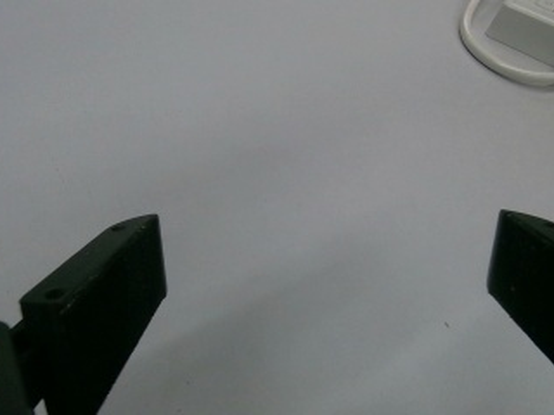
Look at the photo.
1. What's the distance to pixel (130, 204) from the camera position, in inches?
6.4 inches
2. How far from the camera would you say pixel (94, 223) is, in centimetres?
15.6 centimetres
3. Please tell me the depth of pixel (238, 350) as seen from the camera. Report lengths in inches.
5.2 inches
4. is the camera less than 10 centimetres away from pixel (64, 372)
yep
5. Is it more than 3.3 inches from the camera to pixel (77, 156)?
yep
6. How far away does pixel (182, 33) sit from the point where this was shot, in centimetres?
23.9 centimetres
